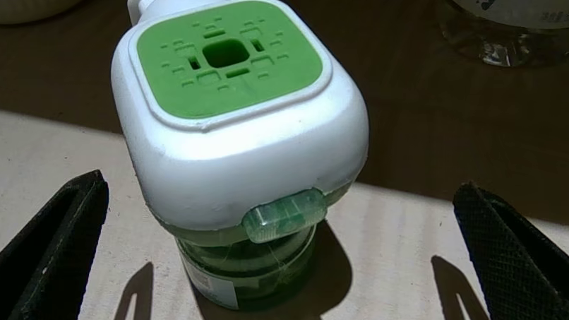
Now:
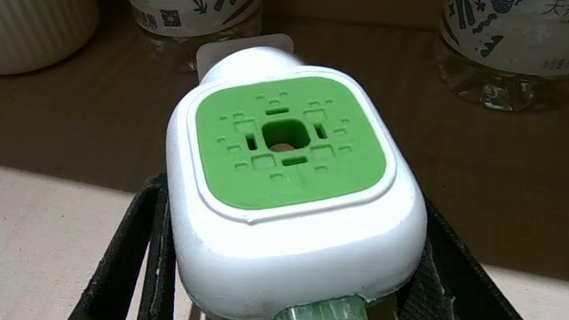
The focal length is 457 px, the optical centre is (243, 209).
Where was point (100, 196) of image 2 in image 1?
[102, 139]
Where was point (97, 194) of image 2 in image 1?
[99, 138]
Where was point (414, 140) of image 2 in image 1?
[413, 92]
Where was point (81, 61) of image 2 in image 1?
[84, 14]
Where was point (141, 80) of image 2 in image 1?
hidden
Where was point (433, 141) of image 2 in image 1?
[431, 94]
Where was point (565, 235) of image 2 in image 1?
[556, 182]
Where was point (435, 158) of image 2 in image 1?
[433, 110]
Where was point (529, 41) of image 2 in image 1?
out of view
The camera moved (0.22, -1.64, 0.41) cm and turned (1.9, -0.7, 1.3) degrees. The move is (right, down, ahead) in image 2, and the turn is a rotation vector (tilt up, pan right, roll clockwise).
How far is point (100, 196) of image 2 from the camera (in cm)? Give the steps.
Match in image 1: (102, 139)
Lens distortion: small
Corrected for the turn = (102, 139) rotated by (-1.9, 0.7, -1.3) degrees = (107, 158)
Parallax in y = 158 - 196 = -38 px
Pixels from centre = 158 - 209 = -51 px
Depth = (focal length · move down - pixels from centre · move ahead) / parallax = (457 · (-1.64) - (-51) · 0.41) / (-38) = (-749.48 - (-20.91)) / (-38) = -728.57 / (-38) = 19.2 cm
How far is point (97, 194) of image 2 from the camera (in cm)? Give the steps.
Match in image 1: (99, 138)
Lens distortion: small
Corrected for the turn = (99, 138) rotated by (-1.9, 0.7, -1.3) degrees = (104, 157)
Parallax in y = 157 - 194 = -37 px
Pixels from centre = 157 - 209 = -52 px
Depth = (focal length · move down - pixels from centre · move ahead) / parallax = (457 · (-1.64) - (-52) · 0.41) / (-37) = (-749.48 - (-21.32)) / (-37) = -728.16 / (-37) = 19.7 cm
